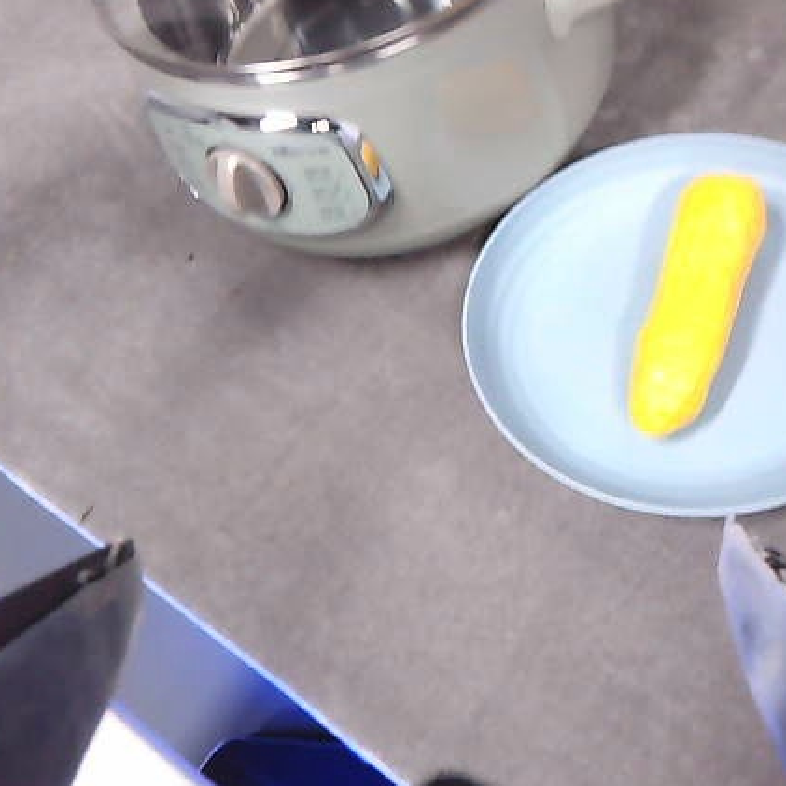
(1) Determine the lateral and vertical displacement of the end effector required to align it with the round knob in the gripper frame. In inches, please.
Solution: 3.3 in to the left / 0.9 in up
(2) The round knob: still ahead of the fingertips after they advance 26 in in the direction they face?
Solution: nope
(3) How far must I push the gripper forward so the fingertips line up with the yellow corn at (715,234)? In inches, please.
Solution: approximately 9.9 in
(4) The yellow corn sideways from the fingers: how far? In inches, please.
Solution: 4.8 in to the right
